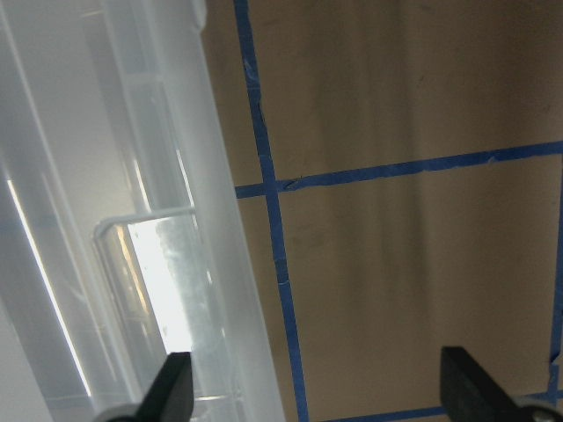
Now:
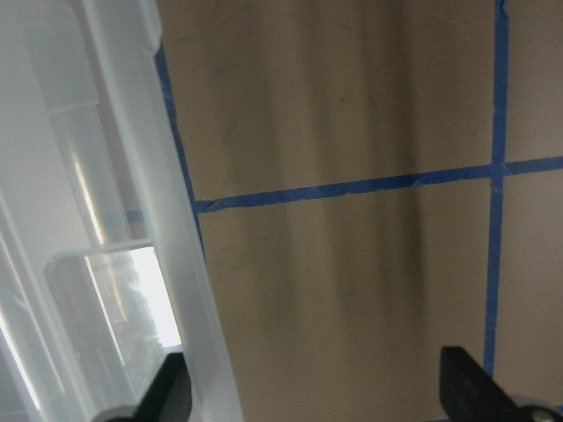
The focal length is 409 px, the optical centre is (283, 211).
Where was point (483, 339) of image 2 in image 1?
[551, 316]
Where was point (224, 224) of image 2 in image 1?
[302, 203]
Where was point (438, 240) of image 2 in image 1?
[510, 216]
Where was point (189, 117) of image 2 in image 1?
[273, 98]
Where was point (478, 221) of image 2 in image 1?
[549, 197]
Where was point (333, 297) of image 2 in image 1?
[406, 275]
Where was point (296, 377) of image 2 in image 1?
[366, 356]
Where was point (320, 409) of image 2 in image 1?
[388, 388]
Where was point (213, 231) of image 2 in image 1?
[291, 210]
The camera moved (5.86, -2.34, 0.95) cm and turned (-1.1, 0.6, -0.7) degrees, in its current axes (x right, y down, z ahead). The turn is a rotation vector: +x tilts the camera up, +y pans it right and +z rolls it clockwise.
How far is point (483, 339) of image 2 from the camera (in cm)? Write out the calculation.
Same point in image 1: (551, 316)
Lens distortion: small
Without the rotation = (551, 316) rotated by (1.1, -0.6, 0.7) degrees = (542, 310)
Parallax in x = 542 - 483 = 59 px
Pixels from centre = 542 - 283 = 259 px
Depth = (focal length × move right - pixels from centre × move ahead) / parallax = (409 × 5.86 - 259 × 0.95) / 59 = (2396.74 - 246.05) / 59 = 2150.69 / 59 = 36.5 cm
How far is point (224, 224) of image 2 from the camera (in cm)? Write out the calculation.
Same point in image 1: (302, 203)
Lens distortion: small
Without the rotation = (302, 203) rotated by (1.1, -0.6, 0.7) degrees = (298, 195)
Parallax in x = 298 - 224 = 74 px
Pixels from centre = 298 - 283 = 15 px
Depth = (focal length × move right - pixels from centre × move ahead) / parallax = (409 × 5.86 - 15 × 0.95) / 74 = (2396.74 - 14.25) / 74 = 2382.49 / 74 = 32.2 cm
